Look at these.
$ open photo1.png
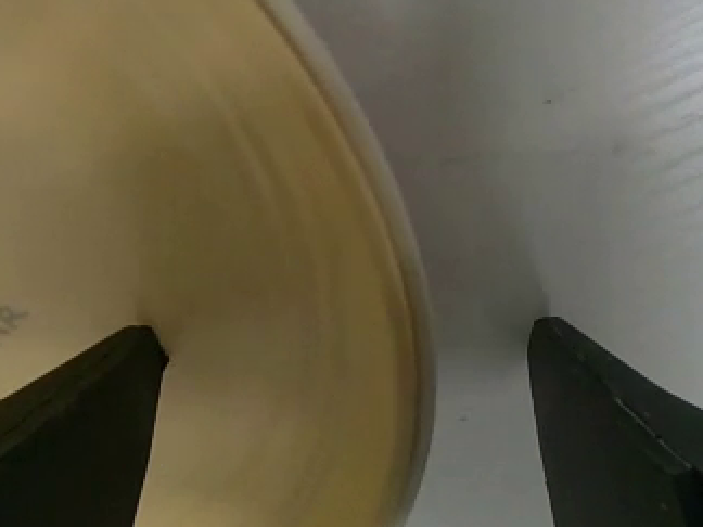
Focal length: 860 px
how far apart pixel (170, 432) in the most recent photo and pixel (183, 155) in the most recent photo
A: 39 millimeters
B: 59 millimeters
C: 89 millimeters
B
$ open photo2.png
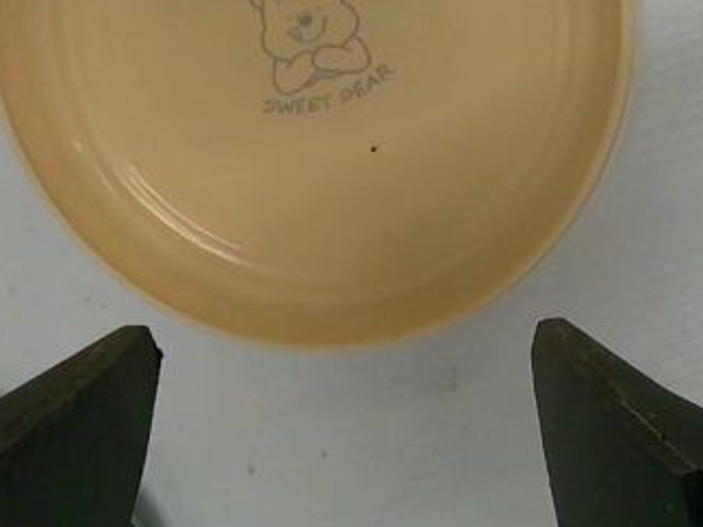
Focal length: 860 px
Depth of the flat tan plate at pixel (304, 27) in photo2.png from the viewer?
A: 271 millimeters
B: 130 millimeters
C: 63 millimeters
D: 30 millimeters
A
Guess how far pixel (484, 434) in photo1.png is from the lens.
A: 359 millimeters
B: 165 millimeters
B
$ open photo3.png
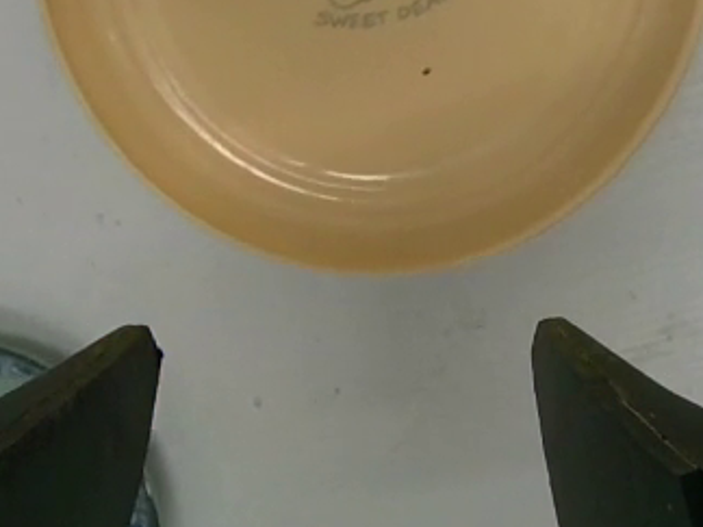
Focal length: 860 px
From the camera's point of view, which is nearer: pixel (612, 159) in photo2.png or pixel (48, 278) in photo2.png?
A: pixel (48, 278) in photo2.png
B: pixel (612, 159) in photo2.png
B
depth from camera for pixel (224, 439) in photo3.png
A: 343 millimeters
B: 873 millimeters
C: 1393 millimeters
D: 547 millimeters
A
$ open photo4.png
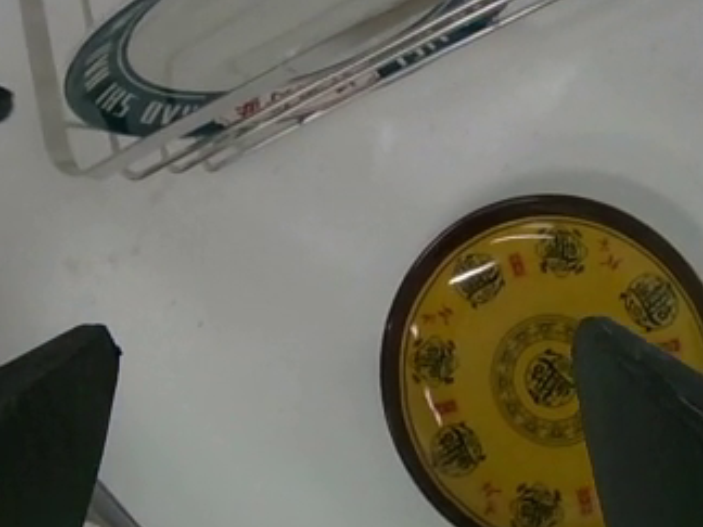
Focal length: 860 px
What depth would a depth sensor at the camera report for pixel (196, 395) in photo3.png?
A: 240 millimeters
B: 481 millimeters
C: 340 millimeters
C
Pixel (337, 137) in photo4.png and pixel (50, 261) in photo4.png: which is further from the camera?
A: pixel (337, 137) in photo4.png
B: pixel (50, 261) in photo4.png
B
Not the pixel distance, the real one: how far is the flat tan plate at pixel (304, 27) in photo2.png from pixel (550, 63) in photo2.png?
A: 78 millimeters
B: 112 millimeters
A
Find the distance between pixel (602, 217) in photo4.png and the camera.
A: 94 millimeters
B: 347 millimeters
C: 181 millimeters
B
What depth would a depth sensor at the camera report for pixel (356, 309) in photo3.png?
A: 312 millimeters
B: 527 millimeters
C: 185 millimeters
A
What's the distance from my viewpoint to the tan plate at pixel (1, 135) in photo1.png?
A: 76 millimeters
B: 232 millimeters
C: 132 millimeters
C
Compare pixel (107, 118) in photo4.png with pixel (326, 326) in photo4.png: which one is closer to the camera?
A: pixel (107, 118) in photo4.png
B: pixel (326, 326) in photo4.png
A
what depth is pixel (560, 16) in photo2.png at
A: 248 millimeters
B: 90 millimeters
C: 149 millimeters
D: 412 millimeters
A
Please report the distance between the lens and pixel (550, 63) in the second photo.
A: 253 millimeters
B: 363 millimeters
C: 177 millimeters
A
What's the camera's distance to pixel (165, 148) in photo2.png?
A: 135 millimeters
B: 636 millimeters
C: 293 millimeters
C
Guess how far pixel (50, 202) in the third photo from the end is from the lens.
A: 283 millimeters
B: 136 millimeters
A
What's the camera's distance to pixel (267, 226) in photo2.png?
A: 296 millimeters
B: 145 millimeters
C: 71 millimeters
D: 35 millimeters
A
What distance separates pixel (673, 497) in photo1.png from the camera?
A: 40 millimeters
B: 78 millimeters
B
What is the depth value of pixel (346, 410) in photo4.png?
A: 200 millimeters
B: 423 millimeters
B
